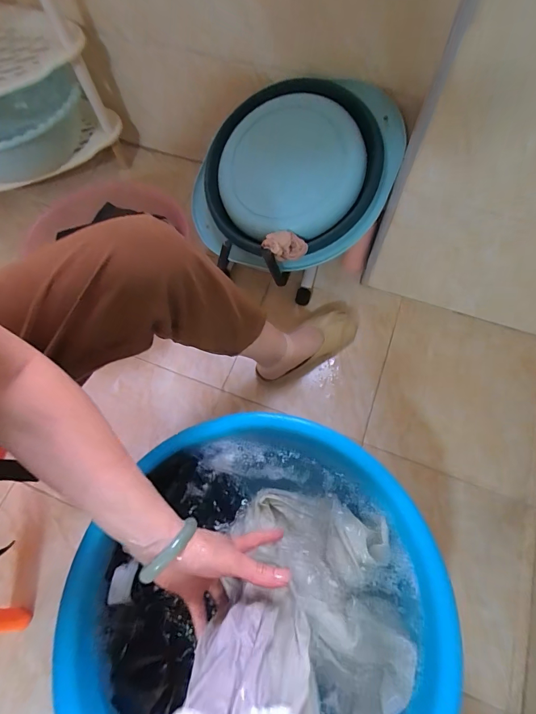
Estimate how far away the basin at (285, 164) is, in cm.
69.0
